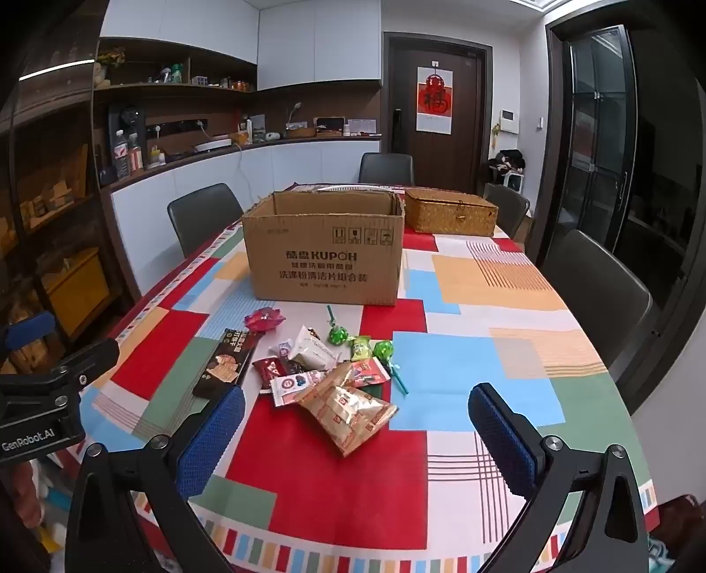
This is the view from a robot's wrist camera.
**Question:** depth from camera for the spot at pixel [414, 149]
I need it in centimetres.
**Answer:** Approx. 222.9 centimetres.

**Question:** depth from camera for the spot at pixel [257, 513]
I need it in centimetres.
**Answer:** Approx. 17.6 centimetres.

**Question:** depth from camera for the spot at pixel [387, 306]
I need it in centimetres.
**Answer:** Approx. 43.0 centimetres.

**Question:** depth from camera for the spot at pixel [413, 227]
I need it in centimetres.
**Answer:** Approx. 71.8 centimetres.

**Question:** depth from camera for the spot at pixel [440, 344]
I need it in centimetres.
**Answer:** Approx. 35.9 centimetres.

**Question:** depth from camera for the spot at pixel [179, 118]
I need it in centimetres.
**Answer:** Approx. 124.1 centimetres.

